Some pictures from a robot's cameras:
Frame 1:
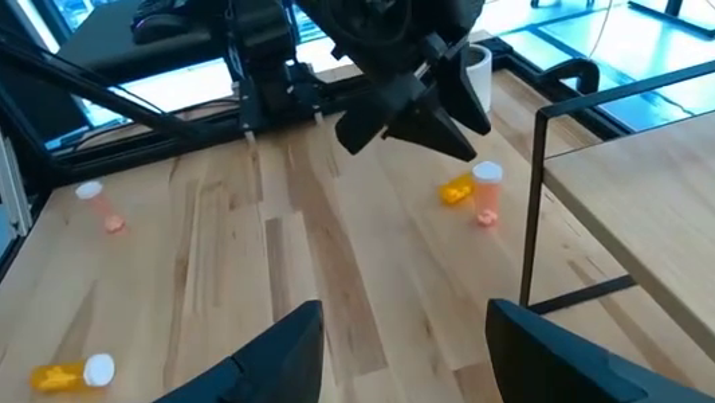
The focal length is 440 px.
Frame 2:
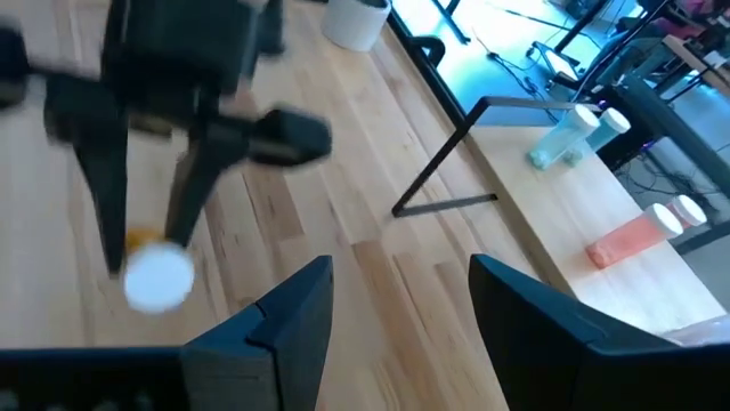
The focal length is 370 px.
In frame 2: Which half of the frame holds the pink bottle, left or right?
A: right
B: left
A
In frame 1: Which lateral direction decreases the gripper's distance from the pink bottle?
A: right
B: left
A
